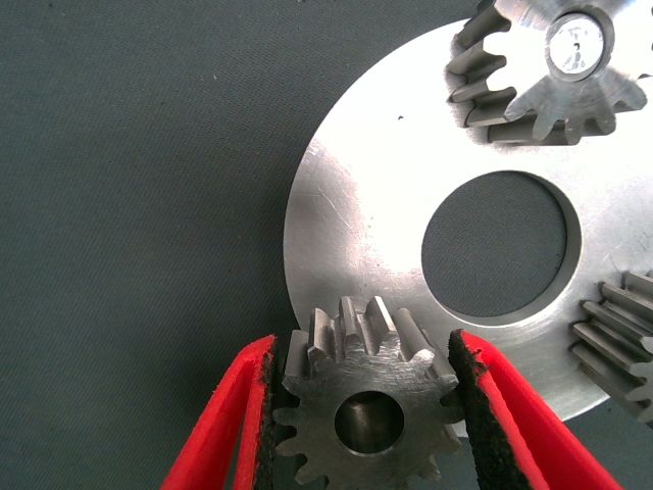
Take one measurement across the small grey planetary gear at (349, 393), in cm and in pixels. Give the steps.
Real size ≈ 3.3 cm
Endpoints: (292, 393), (450, 393)
Apparent size = 450 - 292 = 158 px
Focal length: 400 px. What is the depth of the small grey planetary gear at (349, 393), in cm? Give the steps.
Depth = focal length · real size / apparent size = 400 · 3.3 / 158 = 8.4 cm
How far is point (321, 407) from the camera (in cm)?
8.0
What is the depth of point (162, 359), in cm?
13.3
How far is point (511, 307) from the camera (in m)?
0.131
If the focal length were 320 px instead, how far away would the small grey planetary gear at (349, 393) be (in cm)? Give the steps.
Depth = focal length · real size / apparent size = 320 · 3.3 / 158 = 6.7 cm
